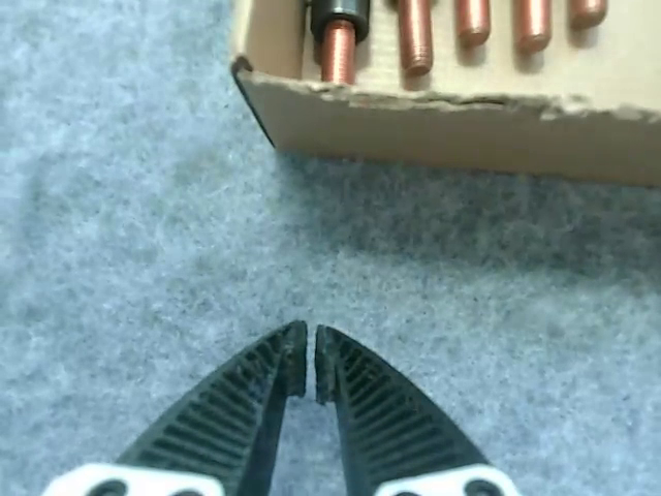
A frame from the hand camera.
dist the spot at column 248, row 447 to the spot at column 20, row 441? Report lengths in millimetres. 94 millimetres.
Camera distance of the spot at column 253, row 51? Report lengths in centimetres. 9.9 centimetres.
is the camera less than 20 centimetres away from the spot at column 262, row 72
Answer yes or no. Yes.
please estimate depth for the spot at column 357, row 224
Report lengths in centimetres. 14.1 centimetres.
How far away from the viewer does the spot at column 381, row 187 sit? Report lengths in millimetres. 143 millimetres.
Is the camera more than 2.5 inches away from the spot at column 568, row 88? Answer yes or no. Yes.
